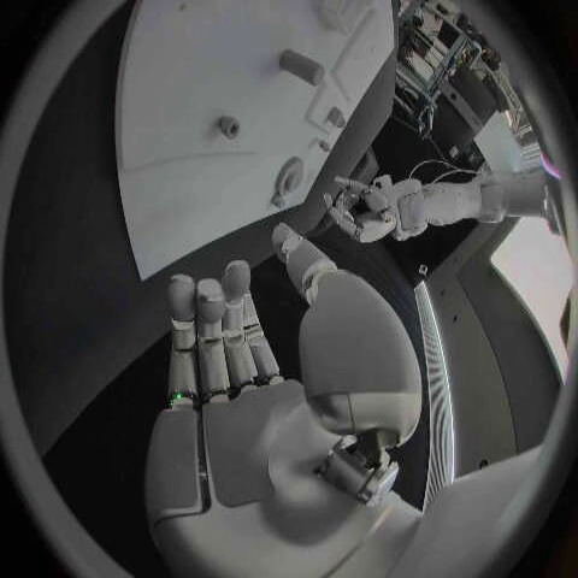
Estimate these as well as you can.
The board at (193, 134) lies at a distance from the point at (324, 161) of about 32.6 cm.
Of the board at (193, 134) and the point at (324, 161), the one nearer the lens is the board at (193, 134).
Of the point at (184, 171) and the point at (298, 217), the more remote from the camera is the point at (298, 217).
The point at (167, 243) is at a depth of 14.4 cm.
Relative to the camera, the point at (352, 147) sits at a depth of 41.6 cm.
